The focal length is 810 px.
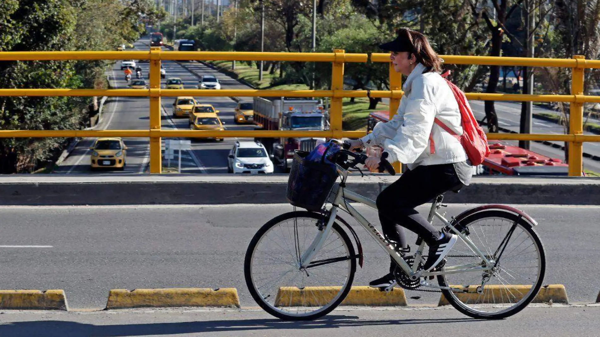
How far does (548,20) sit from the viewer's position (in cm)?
3659

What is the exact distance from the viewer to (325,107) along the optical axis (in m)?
50.1

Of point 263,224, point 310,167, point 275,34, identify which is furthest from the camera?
point 275,34

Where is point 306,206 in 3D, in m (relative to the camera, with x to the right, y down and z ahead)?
(0.04, 0.22, 4.64)

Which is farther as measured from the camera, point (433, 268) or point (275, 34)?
point (275, 34)

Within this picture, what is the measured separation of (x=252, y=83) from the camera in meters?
77.2

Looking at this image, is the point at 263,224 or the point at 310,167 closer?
the point at 310,167

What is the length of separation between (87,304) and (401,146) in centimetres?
247

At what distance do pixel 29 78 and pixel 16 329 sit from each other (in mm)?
24848

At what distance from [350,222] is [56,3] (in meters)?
23.9

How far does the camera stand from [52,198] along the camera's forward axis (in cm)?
818

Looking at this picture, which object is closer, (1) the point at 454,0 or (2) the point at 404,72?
(2) the point at 404,72

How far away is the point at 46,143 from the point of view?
3416cm

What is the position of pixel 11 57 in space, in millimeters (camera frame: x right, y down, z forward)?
(-2929, -1129, 8180)

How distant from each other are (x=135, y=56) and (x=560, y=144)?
4156cm

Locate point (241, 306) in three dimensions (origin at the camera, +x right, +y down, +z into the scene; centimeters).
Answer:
(-39, 92, 536)

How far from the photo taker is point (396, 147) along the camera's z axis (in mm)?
4461

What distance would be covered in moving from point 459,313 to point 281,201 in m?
3.48

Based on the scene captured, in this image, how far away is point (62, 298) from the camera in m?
5.17

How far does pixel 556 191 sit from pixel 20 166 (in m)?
29.2

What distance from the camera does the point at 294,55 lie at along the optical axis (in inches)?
332

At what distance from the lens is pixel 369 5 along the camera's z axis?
42188 mm

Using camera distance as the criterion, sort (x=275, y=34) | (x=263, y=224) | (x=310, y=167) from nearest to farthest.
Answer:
1. (x=310, y=167)
2. (x=263, y=224)
3. (x=275, y=34)
